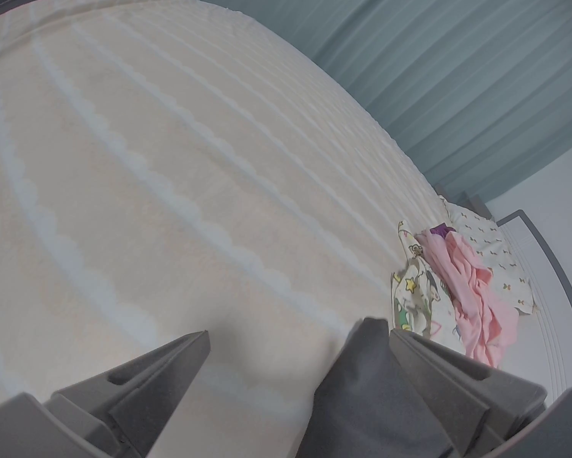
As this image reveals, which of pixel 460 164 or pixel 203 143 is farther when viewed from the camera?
pixel 460 164

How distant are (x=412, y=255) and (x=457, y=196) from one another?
1.51 meters

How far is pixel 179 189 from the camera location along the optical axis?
0.14m

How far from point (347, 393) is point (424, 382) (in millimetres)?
82

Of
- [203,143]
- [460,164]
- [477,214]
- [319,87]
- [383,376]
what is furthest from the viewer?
[460,164]

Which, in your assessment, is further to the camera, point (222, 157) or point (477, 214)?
point (477, 214)

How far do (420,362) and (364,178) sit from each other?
34.5 centimetres

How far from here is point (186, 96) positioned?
19.0 centimetres

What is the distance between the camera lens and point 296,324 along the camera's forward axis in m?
0.14

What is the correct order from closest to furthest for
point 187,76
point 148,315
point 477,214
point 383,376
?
1. point 148,315
2. point 383,376
3. point 187,76
4. point 477,214

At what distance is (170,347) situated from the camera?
0.218ft

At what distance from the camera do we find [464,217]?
0.84 metres

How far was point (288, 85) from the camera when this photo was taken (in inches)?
15.43

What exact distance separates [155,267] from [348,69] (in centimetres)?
150.3

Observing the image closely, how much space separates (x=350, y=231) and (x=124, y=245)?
8.76 inches

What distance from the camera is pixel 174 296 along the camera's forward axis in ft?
0.34

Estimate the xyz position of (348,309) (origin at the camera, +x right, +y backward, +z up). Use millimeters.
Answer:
(58, -172, -75)

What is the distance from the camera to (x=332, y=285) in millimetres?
176

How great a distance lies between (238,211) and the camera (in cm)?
15.8

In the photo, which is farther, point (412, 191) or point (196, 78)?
point (412, 191)

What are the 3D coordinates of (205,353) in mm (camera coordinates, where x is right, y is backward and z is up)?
(-41, -84, -61)

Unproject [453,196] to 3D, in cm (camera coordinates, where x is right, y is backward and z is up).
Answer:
(133.0, -126.9, 27.4)

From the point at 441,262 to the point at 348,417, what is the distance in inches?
10.74
